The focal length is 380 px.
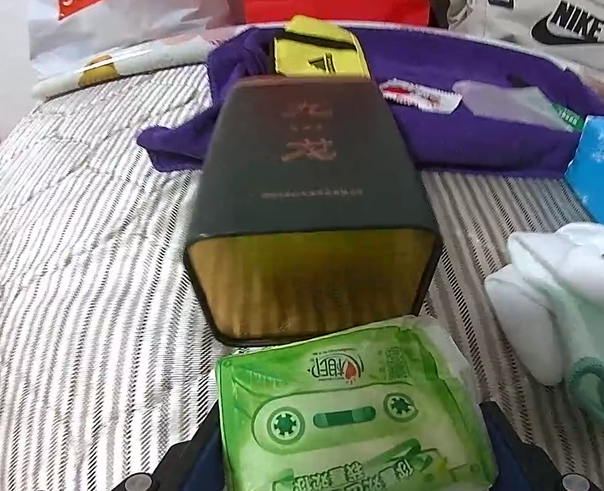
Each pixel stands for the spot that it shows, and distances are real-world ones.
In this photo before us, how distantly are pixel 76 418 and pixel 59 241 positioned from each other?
117 mm

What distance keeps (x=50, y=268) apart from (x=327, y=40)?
0.234 meters

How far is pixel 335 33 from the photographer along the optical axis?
256 mm

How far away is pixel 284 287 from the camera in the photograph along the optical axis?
0.125 m

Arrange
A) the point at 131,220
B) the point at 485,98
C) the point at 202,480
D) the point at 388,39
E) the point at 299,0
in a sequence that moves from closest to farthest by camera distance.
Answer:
the point at 202,480 < the point at 131,220 < the point at 485,98 < the point at 388,39 < the point at 299,0

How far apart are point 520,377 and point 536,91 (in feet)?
0.947

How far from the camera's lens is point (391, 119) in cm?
15.5

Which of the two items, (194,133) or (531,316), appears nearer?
(531,316)

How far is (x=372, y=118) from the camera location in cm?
15.2

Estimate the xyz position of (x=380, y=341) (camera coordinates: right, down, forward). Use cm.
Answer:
(2.2, 2.7, 10.6)

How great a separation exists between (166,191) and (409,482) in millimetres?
205

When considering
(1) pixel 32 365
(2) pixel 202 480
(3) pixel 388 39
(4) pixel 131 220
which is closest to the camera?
(2) pixel 202 480

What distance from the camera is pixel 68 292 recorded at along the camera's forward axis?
177mm

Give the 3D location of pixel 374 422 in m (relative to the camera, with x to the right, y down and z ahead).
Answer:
(0.018, 0.045, 0.089)

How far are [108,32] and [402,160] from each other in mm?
394

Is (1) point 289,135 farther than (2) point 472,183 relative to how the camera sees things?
No

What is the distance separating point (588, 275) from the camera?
0.127m

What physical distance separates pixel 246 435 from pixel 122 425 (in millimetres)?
73

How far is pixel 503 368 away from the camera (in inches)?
5.45

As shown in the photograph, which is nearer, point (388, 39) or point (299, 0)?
point (388, 39)

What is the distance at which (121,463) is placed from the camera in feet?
0.388

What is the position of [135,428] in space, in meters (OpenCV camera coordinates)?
(-0.068, 0.068, 0.128)

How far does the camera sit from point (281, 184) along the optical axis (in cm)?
12.0
